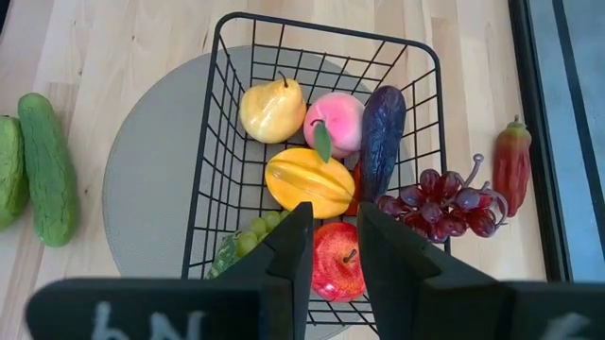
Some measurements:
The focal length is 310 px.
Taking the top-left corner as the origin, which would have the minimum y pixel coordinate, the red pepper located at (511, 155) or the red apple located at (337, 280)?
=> The red pepper
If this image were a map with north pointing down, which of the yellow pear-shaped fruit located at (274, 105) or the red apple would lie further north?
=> The red apple
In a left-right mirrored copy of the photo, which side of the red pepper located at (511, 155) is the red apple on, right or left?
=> Right
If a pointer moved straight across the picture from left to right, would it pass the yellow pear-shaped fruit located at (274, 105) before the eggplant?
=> Yes
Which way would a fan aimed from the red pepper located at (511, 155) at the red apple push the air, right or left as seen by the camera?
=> Left
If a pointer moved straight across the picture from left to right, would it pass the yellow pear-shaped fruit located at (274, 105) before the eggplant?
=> Yes
